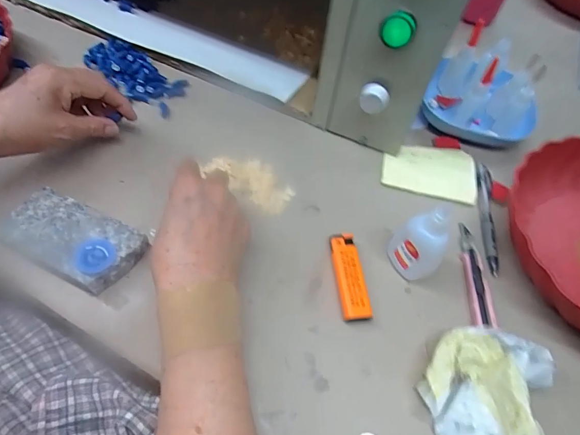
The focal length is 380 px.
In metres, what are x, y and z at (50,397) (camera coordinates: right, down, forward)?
(-0.187, 0.140, 0.294)

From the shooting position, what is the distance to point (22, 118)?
318 mm

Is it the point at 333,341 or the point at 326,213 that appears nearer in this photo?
the point at 333,341

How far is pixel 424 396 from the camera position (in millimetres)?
284

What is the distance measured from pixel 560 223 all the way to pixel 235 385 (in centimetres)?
36.7

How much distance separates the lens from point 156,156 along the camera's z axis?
397 mm

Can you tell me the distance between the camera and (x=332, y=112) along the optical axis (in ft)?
1.405

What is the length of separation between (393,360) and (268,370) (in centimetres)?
10.0

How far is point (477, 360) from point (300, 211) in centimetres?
19.9

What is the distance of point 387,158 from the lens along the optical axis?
427 millimetres

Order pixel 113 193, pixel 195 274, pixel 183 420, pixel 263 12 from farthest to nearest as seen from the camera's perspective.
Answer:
pixel 263 12 > pixel 113 193 > pixel 195 274 > pixel 183 420

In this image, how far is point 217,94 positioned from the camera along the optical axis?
477mm

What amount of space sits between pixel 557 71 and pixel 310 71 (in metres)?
0.436

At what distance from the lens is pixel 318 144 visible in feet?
1.420

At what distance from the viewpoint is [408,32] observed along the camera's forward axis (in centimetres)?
31.1

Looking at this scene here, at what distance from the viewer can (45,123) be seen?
0.329 m

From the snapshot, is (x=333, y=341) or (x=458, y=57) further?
(x=458, y=57)

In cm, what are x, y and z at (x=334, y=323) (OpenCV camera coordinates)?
(3.8, 8.9, 31.8)

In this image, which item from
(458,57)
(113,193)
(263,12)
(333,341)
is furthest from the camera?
(263,12)

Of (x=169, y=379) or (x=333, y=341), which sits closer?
(x=169, y=379)

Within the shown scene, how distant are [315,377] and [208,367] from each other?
0.324 ft

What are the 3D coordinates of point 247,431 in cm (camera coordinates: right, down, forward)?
(-2.6, 13.1, 23.3)

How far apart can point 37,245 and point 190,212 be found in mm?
148
